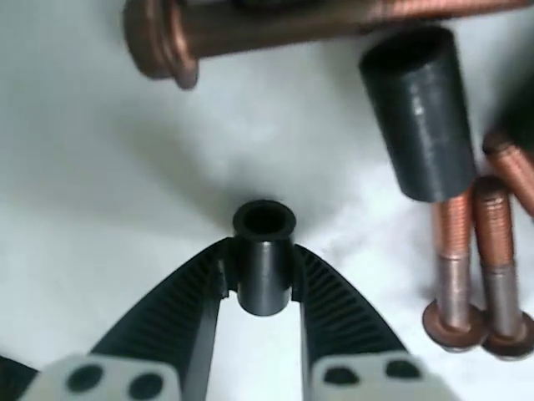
Prompt: Looking at the picture, what's the actual width of the small black sleeve at pixel [264, 251]?
Response: 0.018 m

Prompt: From the camera's point of view, is the small black sleeve at pixel [264, 251] or the larger black sleeve at pixel [419, 117] farther away?
(1) the small black sleeve
(2) the larger black sleeve
Response: 1

